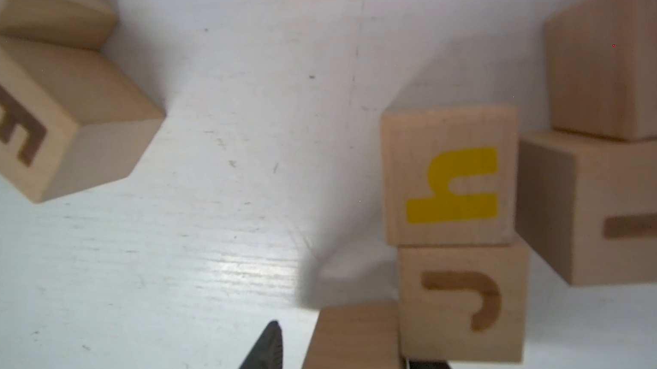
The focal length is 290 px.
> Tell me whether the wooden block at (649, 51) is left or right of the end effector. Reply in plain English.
Right for the wooden block at (649, 51).
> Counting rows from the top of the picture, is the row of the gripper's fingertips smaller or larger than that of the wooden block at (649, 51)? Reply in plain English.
The row number is larger for the gripper's fingertips.
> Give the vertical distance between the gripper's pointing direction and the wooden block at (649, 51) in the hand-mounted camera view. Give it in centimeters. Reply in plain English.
About 8 cm up.
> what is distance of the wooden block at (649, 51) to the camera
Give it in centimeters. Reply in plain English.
The depth is 5 cm.
